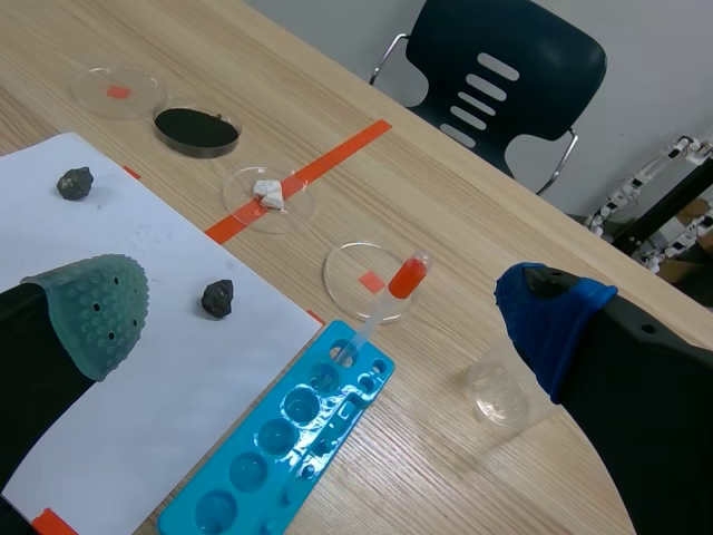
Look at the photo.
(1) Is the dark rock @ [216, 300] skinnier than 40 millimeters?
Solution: yes
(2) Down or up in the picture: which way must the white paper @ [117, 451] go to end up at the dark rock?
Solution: up
